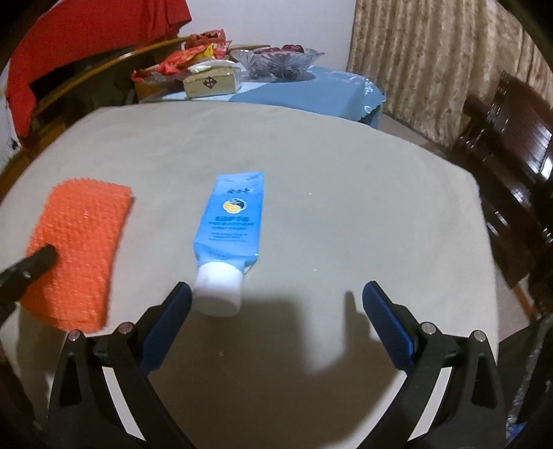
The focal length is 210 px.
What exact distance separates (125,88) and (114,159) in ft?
4.11

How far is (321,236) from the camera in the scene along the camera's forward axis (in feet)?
0.52

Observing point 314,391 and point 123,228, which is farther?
point 123,228

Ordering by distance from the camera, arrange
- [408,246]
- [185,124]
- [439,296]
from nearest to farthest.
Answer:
[439,296] < [408,246] < [185,124]

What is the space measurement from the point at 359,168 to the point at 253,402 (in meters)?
0.23

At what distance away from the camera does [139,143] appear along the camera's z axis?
267 mm

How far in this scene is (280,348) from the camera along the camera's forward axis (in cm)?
11.0

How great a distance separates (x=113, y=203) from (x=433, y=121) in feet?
6.95

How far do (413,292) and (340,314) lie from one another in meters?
0.06

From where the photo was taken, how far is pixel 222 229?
155 millimetres

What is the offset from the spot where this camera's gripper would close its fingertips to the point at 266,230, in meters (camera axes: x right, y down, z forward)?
(-0.009, -0.034, 0.033)

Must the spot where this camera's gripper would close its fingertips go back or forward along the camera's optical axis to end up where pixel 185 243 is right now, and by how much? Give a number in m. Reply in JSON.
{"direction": "forward", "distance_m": 0.025}

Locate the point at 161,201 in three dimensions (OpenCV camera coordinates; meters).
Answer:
(-0.114, -0.025, 0.184)

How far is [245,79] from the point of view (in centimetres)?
48.1

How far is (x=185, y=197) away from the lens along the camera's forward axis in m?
0.19

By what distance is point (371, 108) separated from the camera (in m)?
0.62

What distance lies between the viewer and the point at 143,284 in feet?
0.43

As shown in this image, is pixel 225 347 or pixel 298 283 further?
pixel 298 283

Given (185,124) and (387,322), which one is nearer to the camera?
(387,322)

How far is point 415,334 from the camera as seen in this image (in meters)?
0.06

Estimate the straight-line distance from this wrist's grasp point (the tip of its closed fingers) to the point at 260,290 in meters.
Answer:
0.01

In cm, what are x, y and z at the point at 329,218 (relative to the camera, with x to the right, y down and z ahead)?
(4.3, -0.7, 17.0)

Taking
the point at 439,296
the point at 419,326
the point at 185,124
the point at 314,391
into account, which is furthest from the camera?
the point at 185,124

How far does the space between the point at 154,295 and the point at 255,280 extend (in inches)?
2.96

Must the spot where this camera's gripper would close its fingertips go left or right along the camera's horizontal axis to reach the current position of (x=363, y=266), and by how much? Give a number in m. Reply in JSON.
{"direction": "right", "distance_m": 0.061}

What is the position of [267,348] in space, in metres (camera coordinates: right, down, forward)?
(-0.006, 0.072, 0.110)

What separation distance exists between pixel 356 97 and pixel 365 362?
60.5 cm
